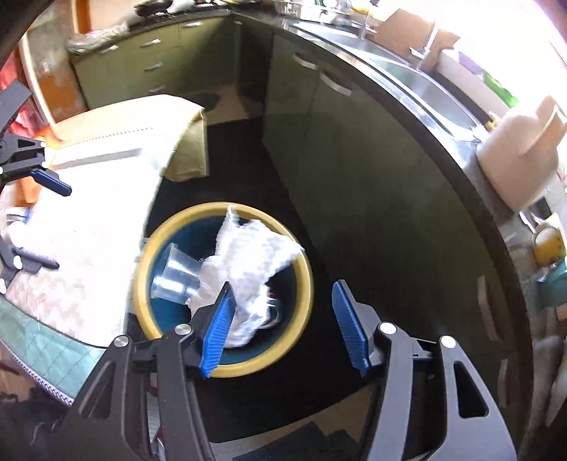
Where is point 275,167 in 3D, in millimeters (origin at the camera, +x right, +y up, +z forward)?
(-37, 373, 1141)

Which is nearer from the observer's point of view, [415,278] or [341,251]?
[415,278]

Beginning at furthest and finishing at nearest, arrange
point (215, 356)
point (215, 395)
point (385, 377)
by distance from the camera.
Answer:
point (215, 395) → point (215, 356) → point (385, 377)

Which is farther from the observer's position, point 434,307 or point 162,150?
point 434,307

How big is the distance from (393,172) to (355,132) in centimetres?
14.8

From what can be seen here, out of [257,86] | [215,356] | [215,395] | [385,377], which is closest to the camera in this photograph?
[385,377]

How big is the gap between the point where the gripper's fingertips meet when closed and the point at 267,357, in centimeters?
15.5

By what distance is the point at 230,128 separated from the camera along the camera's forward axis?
1307mm

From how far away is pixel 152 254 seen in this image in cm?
25.4

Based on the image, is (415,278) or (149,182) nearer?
(149,182)

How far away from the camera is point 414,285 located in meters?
0.427

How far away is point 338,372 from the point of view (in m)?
0.755

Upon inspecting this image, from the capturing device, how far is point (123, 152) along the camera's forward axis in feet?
0.902

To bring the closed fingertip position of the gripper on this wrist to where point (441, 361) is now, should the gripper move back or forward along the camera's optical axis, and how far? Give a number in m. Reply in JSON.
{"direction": "back", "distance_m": 0.078}

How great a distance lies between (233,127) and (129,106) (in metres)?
1.063

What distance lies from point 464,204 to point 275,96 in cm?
87.3

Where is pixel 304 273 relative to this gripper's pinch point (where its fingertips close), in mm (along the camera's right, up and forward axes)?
(27, -12, 154)

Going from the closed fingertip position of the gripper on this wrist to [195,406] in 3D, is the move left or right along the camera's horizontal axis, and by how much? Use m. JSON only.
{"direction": "left", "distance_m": 0.025}

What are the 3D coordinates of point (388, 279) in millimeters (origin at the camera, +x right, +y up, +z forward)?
(278, -113, 518)

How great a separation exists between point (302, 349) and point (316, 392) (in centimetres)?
20.3

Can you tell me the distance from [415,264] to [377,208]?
0.537ft

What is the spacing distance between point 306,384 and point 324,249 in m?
0.560

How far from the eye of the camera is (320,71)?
0.493 meters

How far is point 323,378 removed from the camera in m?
0.739

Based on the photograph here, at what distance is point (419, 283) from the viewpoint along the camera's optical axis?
40.8 cm

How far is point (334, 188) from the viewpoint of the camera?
0.655 meters

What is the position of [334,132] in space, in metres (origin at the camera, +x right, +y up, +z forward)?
(0.147, 0.295, 0.558)
